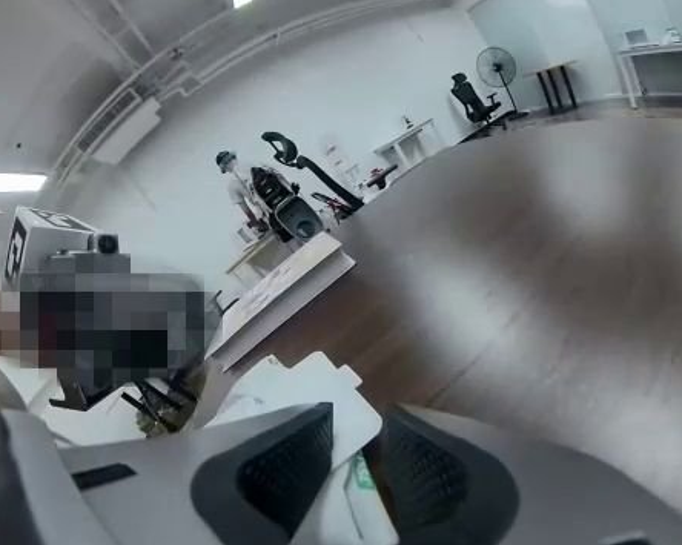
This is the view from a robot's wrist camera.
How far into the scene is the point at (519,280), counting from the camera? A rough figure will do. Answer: 14 centimetres
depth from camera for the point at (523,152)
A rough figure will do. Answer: 29 centimetres
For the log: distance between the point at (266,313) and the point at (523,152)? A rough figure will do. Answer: 47 centimetres
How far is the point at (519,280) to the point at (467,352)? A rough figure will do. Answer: 7 centimetres
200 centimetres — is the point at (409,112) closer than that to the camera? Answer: no
